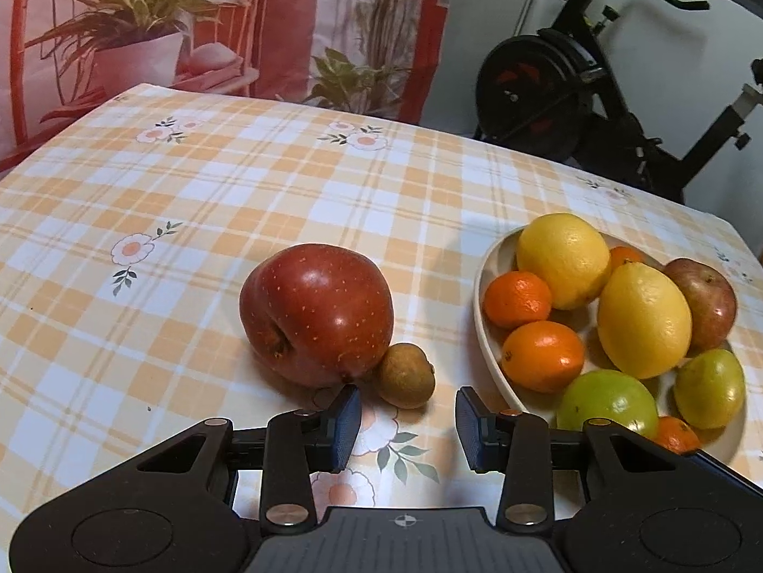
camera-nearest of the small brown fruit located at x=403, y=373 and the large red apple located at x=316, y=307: the large red apple
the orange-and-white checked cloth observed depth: 21.6 cm
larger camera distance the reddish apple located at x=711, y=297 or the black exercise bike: the black exercise bike
